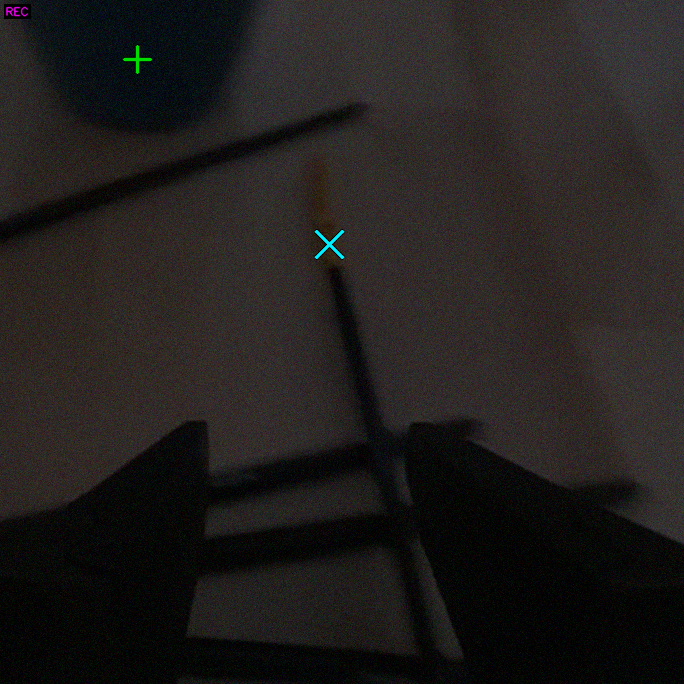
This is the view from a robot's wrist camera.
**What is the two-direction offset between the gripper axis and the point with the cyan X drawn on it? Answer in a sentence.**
0.3 inches to the right and 1.1 inches up to line up with the point with the cyan X drawn on it.

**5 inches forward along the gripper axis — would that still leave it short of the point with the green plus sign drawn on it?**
No

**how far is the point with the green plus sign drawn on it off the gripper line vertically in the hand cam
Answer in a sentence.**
Move 2.8 inches up.

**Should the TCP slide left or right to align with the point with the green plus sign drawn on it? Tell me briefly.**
Should be left.

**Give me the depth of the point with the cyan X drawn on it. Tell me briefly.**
Roughly 6.1 inches from the viewpoint.

